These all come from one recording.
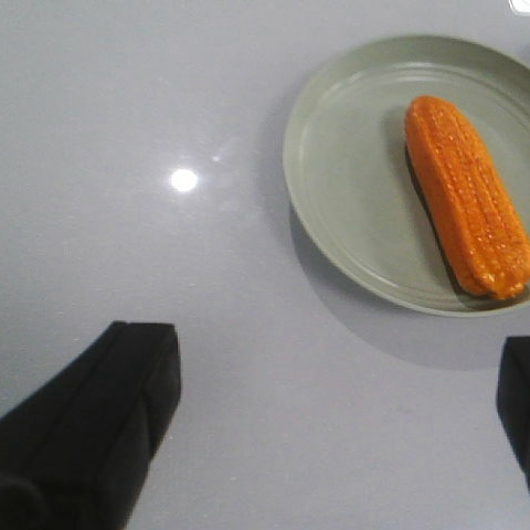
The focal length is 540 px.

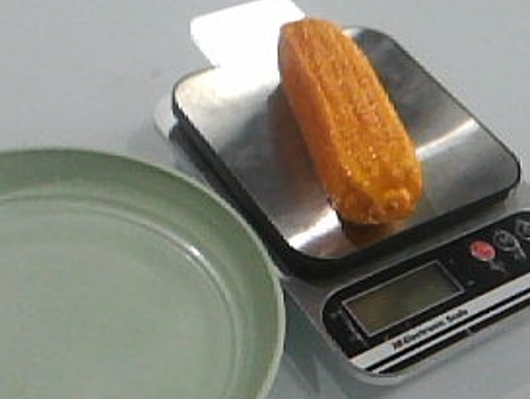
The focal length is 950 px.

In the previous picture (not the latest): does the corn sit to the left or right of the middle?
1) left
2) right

2) right

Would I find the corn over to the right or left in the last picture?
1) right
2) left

1) right

